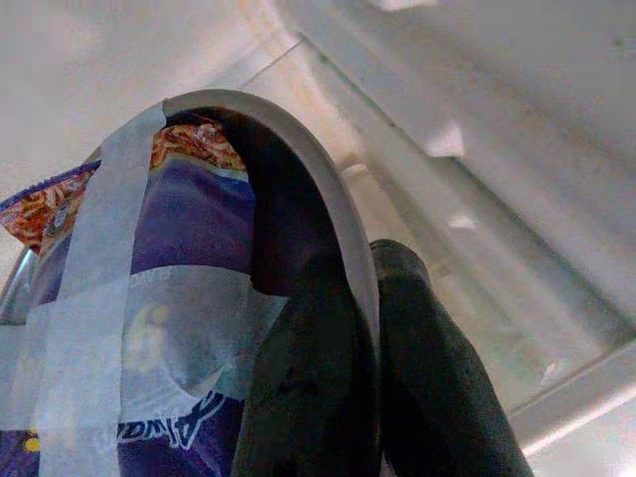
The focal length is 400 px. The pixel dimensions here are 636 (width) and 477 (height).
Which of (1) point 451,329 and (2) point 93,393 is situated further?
(2) point 93,393

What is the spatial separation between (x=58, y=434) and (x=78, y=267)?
0.138 feet

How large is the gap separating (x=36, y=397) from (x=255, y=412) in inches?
3.14

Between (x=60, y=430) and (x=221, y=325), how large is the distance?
1.85 inches

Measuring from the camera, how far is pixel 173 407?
3.28 inches

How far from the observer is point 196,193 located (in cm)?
10.7

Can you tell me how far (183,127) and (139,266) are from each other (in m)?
0.046

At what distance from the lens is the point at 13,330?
0.474 ft

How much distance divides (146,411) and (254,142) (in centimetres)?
7.4

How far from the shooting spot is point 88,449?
89mm

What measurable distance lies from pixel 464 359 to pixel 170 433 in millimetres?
62

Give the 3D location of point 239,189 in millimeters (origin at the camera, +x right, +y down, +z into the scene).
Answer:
(-23, -13, 115)

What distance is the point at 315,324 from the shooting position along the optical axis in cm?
6.4

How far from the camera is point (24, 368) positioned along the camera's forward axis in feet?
0.364

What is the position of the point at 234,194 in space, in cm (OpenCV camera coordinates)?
(-2.4, -1.1, 11.3)

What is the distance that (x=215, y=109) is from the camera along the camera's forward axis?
12.0cm

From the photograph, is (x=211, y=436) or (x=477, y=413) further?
(x=211, y=436)

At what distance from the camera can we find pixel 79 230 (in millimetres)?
118

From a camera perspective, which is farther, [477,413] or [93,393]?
[93,393]

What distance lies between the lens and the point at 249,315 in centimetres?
9.8

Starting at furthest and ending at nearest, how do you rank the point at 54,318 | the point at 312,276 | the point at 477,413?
the point at 54,318
the point at 312,276
the point at 477,413

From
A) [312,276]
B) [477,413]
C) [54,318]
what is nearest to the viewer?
[477,413]

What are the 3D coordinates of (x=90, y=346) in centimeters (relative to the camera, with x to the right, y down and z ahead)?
(-5.5, 2.7, 9.6)
